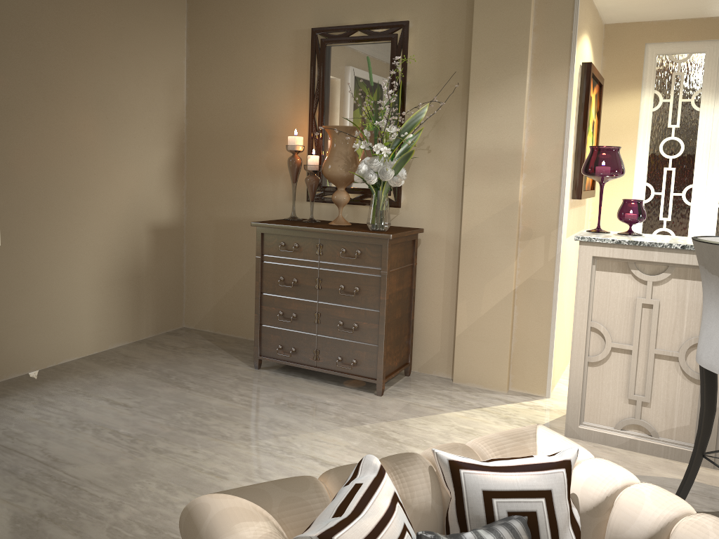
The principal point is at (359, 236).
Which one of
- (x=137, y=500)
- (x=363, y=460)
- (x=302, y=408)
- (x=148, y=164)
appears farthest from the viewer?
(x=148, y=164)

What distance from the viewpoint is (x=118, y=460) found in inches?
91.2

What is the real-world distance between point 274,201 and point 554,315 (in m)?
1.76

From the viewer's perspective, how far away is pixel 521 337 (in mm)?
3181

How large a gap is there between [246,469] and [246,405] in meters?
0.62

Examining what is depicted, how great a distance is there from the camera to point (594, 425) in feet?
8.67

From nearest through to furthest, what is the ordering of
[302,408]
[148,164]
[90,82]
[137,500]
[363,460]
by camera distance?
[363,460] < [137,500] < [302,408] < [90,82] < [148,164]

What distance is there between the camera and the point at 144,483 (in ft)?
7.09

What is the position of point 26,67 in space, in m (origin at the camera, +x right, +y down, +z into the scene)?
(-1.64, -0.83, 3.06)

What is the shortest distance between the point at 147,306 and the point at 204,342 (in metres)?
0.43

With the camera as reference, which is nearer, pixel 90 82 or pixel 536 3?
pixel 536 3

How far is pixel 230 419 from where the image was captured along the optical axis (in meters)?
2.73

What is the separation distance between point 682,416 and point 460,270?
120 cm

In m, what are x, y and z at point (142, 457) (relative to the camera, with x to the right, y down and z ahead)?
(-0.82, 0.84, 2.34)

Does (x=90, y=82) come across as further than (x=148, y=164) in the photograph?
No

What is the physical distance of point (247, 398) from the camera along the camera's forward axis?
117 inches

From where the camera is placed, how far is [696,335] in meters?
2.45

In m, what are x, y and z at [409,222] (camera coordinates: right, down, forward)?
(0.28, -0.07, 3.41)

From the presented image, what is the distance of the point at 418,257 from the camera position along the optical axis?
340cm

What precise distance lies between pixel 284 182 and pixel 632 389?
221cm

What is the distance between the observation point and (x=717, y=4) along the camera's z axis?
3.36 m

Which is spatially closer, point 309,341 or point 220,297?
point 309,341

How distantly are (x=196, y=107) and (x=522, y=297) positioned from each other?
2.36 m
